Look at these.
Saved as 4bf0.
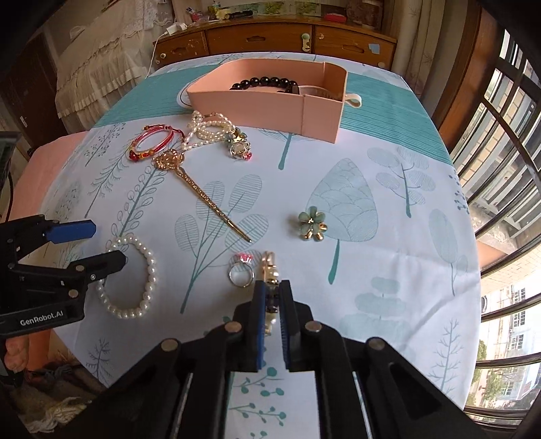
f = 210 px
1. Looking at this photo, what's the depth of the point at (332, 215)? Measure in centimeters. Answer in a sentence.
In camera coordinates, the point at (332, 215) has a depth of 15.3 cm.
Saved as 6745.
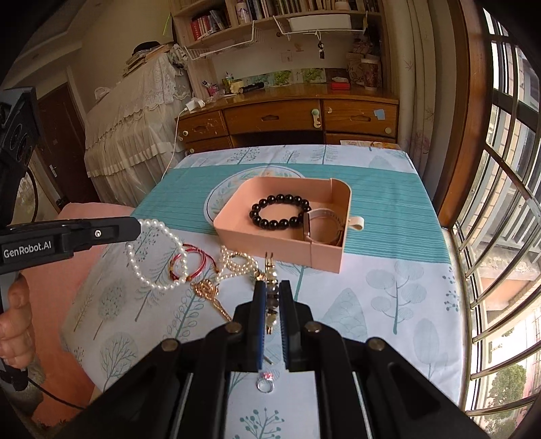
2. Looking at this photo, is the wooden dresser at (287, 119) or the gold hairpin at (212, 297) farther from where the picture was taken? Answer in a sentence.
Of the wooden dresser at (287, 119) and the gold hairpin at (212, 297), the one sitting further away is the wooden dresser.
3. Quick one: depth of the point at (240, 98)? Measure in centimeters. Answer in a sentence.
The distance between the lens and the point at (240, 98) is 94.9 cm.
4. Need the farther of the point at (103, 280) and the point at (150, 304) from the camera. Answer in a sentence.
Of the point at (103, 280) and the point at (150, 304), the more distant from the viewpoint is the point at (103, 280).
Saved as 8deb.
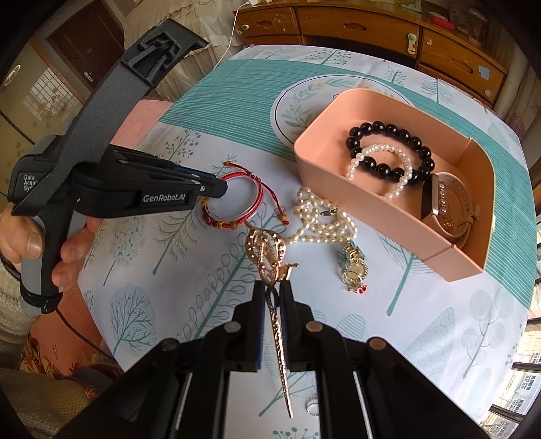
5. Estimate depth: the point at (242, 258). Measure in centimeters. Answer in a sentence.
In this image, the depth of the point at (242, 258) is roughly 18.1 cm.
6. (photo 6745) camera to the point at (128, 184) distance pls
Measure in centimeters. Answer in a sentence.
The image puts the point at (128, 184) at a depth of 137.9 cm.
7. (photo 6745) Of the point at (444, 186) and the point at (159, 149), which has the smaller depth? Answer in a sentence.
The nearer to the camera, of the point at (444, 186) and the point at (159, 149), is the point at (444, 186).
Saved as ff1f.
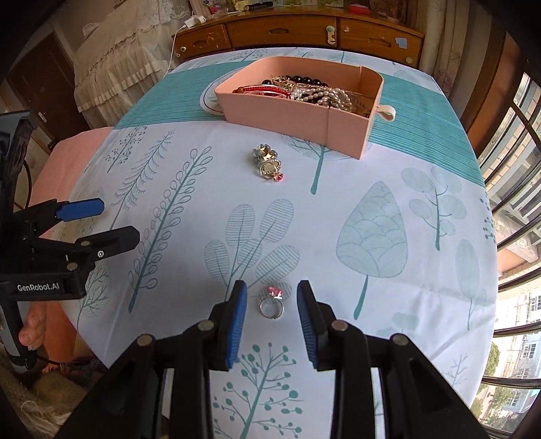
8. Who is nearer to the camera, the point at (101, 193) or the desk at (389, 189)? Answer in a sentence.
The nearer to the camera, of the point at (101, 193) and the desk at (389, 189), is the desk at (389, 189).
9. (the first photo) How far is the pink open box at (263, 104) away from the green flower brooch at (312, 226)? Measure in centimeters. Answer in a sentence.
The segment joining the pink open box at (263, 104) and the green flower brooch at (312, 226) has a length of 13.1 cm.
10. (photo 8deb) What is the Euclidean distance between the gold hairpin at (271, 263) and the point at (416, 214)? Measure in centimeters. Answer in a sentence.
Measured point to point, the gold hairpin at (271, 263) and the point at (416, 214) are 13.9 cm apart.
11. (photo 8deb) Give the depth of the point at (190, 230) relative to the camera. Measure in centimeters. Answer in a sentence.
The distance between the lens and the point at (190, 230) is 20.6 cm.
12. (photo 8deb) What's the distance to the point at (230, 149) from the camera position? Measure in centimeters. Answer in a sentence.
The point at (230, 149) has a depth from the camera of 23.2 cm.
